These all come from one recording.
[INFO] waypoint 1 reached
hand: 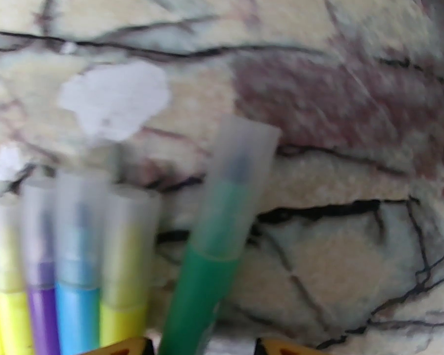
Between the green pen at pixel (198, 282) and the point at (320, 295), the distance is 3.9 cm.
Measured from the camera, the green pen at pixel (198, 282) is 8.4 cm away.
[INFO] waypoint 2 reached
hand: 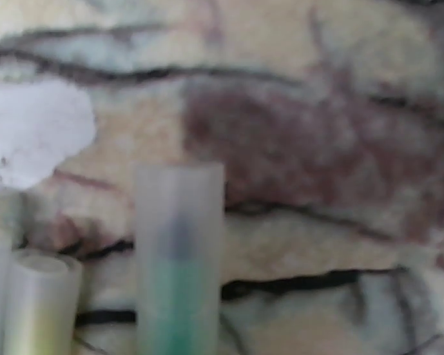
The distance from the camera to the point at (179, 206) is 6.6 cm.
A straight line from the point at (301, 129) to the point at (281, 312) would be 4.1 cm long.
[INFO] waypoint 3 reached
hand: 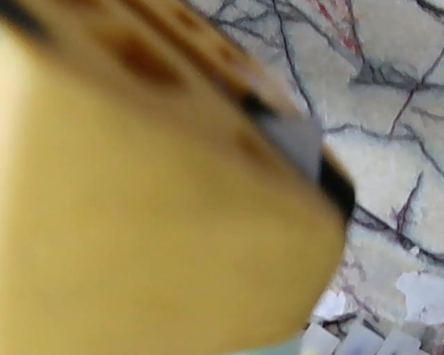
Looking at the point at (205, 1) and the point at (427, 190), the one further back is the point at (205, 1).
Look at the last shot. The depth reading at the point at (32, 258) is 3.5 cm.
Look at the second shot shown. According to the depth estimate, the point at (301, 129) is 9.2 cm from the camera.
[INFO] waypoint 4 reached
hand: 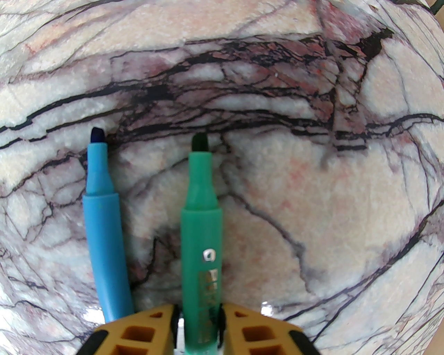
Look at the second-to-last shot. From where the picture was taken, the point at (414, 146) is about 22.1 cm away.
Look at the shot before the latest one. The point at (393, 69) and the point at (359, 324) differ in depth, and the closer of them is the point at (359, 324).
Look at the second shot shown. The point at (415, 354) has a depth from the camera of 10.3 cm.
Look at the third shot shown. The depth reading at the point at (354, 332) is 19.4 cm.
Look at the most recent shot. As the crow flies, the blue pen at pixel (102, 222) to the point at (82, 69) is 6.9 cm.
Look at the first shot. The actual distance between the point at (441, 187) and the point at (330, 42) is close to 5.6 cm.
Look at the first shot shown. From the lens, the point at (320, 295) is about 9.5 cm away.
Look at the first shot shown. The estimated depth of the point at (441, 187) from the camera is 8.4 cm.
